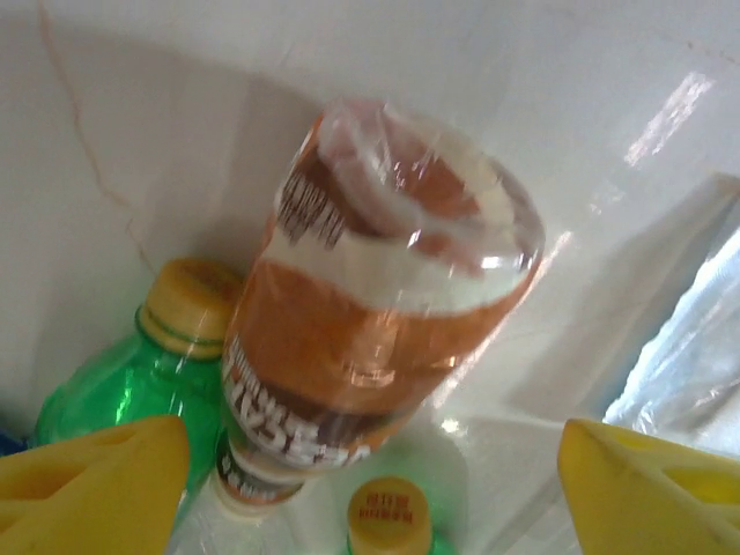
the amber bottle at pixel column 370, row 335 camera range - 83 mm.
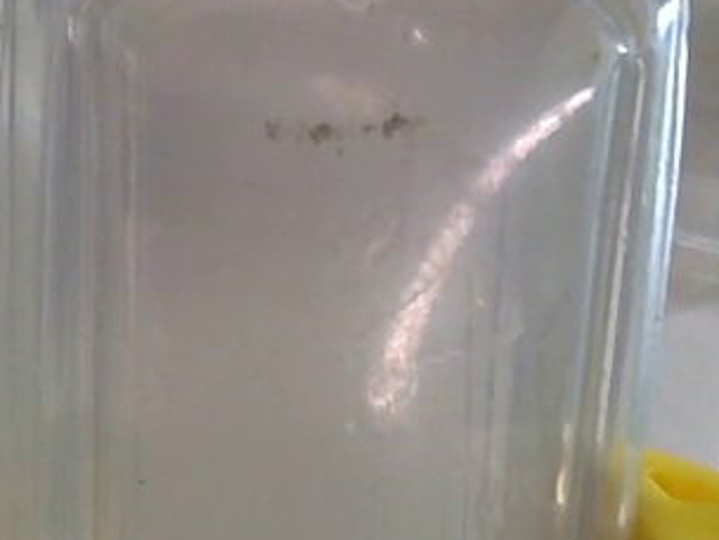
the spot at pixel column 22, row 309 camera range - 74 mm.
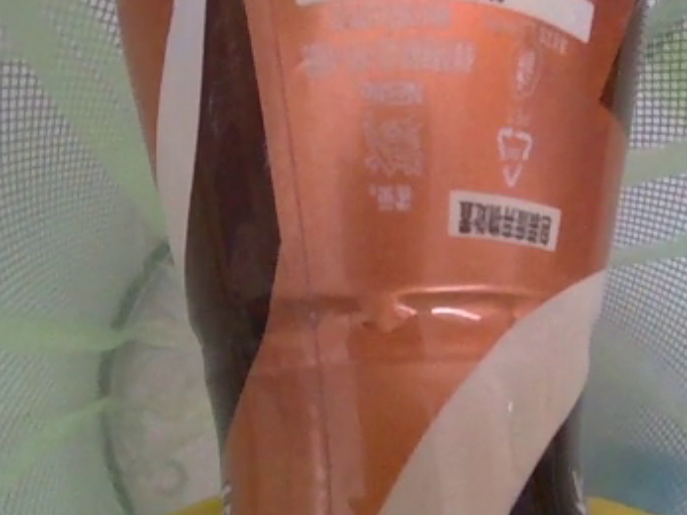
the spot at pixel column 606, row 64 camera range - 71 mm.
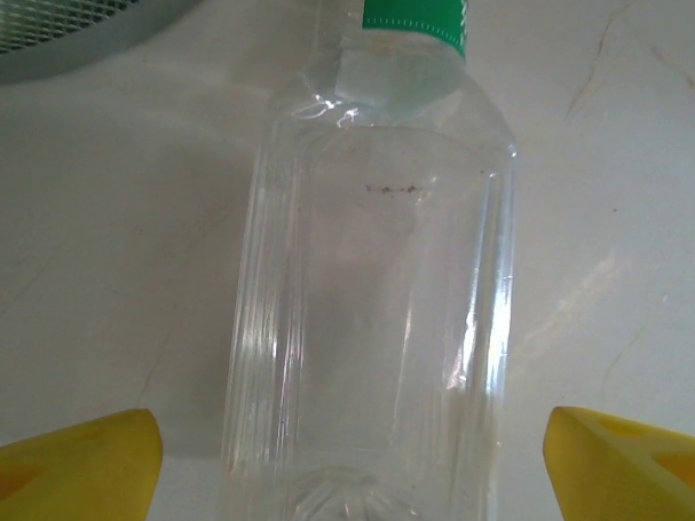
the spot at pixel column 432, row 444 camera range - 142 mm.
